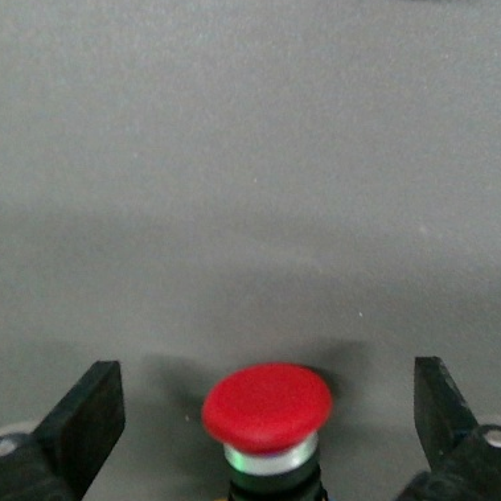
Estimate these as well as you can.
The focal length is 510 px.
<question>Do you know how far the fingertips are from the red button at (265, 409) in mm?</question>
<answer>16</answer>
